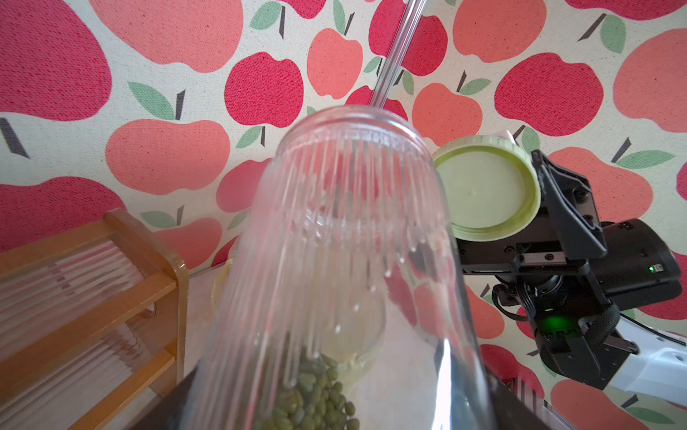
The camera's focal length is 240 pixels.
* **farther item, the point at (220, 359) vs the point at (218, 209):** The point at (218, 209)
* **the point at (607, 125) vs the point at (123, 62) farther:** The point at (607, 125)
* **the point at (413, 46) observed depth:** 66.6cm
